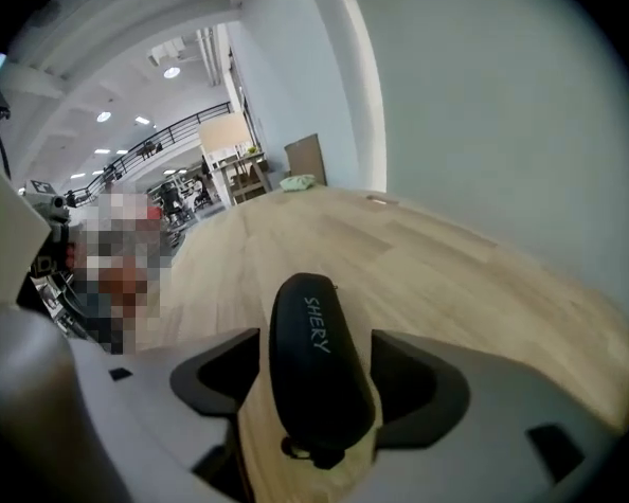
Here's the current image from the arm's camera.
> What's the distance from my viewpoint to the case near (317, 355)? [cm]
8.6
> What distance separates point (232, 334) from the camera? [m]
0.089
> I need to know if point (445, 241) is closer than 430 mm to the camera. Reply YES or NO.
YES.
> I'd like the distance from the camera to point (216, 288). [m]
0.266
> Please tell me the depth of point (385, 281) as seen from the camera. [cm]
20.5
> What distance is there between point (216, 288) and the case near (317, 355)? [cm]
25.8
